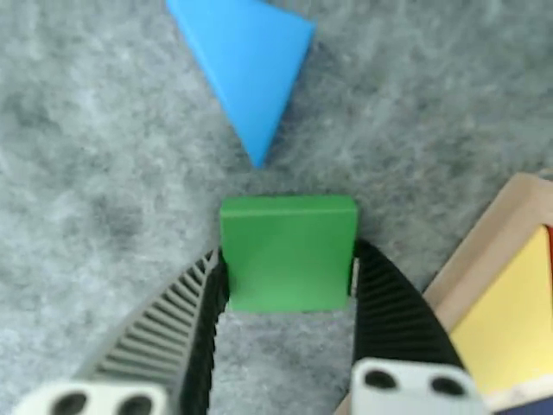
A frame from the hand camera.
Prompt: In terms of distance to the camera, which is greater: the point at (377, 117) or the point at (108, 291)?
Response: the point at (108, 291)

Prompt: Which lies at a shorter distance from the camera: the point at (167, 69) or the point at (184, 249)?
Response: the point at (167, 69)

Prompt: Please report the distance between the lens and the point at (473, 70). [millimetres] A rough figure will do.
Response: 101 mm

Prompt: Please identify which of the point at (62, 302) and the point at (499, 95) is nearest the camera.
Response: the point at (499, 95)

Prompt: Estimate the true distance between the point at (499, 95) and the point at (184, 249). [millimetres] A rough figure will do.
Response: 102 mm

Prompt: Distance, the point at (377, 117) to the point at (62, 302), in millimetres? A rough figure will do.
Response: 125 mm

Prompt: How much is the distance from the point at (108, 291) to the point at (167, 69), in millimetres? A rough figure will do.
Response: 82 mm

